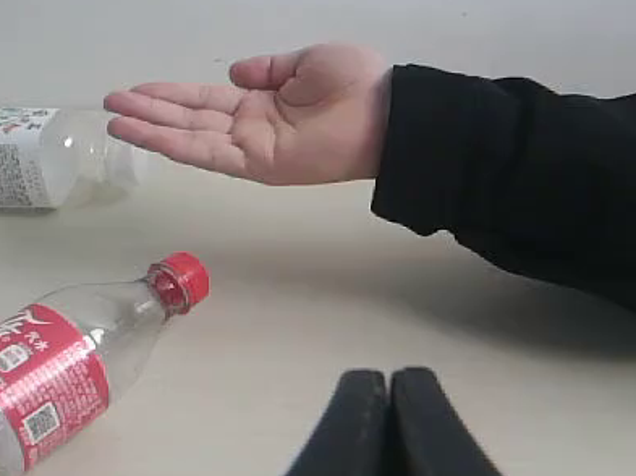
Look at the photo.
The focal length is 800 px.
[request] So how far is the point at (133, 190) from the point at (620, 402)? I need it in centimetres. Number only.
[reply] 37.0
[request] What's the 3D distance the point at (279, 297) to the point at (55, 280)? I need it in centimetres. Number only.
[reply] 14.0
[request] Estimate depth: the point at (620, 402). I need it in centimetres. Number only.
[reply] 38.7
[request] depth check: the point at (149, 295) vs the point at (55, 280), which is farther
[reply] point at (55, 280)
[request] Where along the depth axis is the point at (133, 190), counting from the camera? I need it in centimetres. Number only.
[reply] 59.6
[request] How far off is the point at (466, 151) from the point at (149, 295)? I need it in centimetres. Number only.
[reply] 19.0
